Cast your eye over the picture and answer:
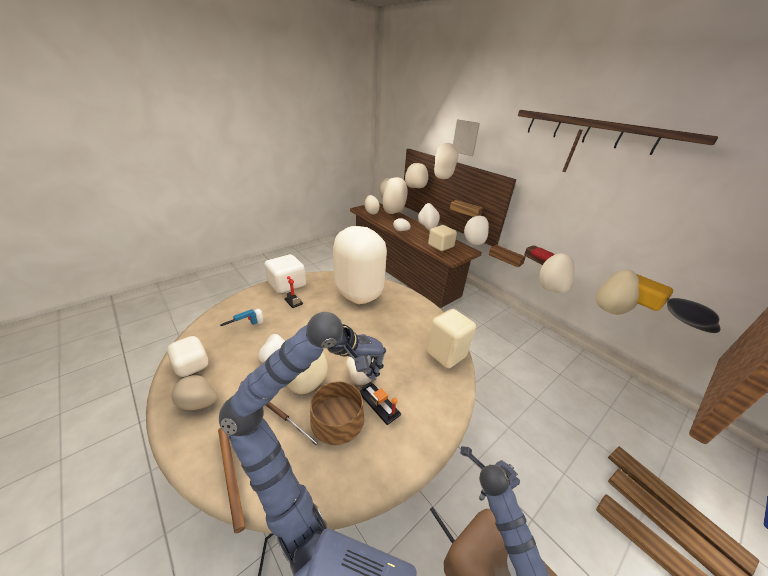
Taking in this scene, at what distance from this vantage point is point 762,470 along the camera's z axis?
6.952ft

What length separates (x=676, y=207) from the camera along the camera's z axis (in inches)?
88.13

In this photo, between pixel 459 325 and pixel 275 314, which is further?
pixel 275 314

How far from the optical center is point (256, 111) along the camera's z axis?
3316mm

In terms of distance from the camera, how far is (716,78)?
75.20 inches

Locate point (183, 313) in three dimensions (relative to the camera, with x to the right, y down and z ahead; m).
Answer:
(-1.954, 0.249, 3.084)

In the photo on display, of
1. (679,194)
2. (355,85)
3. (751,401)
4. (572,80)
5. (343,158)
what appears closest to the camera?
(751,401)

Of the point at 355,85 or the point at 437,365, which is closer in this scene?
the point at 437,365

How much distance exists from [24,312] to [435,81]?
14.937ft

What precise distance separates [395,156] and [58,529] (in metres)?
4.357

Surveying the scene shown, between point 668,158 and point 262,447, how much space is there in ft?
9.714

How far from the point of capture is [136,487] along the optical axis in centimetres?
182.8

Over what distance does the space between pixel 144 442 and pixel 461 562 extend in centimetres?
207.4

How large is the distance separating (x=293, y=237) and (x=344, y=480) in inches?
140.78

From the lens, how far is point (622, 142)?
2.349m

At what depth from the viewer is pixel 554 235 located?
295.3 cm

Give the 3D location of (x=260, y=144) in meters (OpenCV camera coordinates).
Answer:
(-1.363, -1.583, 3.491)

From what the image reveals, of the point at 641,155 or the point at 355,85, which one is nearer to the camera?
the point at 641,155

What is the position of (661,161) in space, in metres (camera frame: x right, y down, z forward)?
(1.947, -0.887, 2.220)

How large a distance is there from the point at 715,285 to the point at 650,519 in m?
1.612

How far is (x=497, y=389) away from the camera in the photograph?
8.351 feet

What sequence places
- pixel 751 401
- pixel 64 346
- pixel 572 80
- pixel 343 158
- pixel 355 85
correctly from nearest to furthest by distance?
pixel 751 401, pixel 572 80, pixel 64 346, pixel 355 85, pixel 343 158

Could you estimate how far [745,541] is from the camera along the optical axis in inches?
69.98
